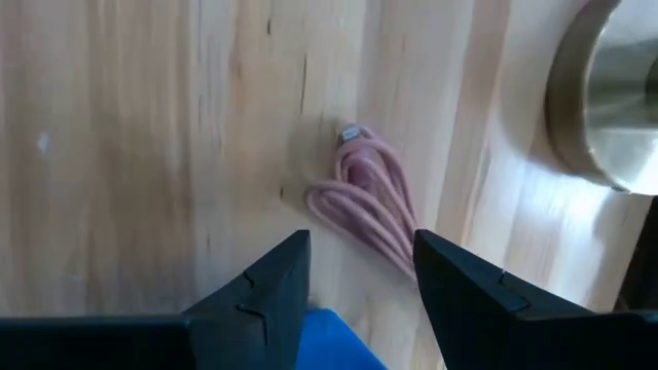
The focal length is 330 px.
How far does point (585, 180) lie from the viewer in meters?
0.181

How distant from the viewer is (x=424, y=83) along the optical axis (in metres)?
0.136

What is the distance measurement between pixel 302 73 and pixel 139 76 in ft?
0.174

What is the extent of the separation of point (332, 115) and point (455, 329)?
84 mm

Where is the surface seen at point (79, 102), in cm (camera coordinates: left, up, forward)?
(7.9, 2.6, 10.2)

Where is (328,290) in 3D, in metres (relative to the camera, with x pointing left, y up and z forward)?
(0.003, -0.047, 0.150)

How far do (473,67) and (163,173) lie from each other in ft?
0.424

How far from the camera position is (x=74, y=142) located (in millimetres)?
105

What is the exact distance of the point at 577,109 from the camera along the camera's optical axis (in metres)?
0.145

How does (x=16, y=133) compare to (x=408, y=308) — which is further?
(x=408, y=308)

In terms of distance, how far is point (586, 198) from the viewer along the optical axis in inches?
7.28

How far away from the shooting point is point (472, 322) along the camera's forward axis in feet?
0.228

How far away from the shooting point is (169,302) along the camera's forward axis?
0.130 meters

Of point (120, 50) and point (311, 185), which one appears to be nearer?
point (120, 50)

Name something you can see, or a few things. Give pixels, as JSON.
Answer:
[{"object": "coiled pink cable", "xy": [367, 206]}]

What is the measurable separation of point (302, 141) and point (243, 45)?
0.039 metres

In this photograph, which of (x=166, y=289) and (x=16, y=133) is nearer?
(x=16, y=133)

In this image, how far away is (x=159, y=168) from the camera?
11.4cm
